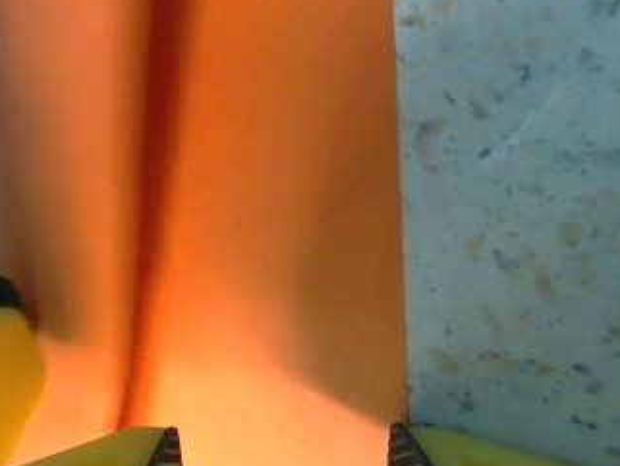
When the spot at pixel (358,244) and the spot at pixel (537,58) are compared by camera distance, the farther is the spot at pixel (358,244).
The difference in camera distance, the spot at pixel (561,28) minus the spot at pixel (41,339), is -0.07 m.
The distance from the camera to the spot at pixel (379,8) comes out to 0.08 m.
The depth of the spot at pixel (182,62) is 0.10 m.
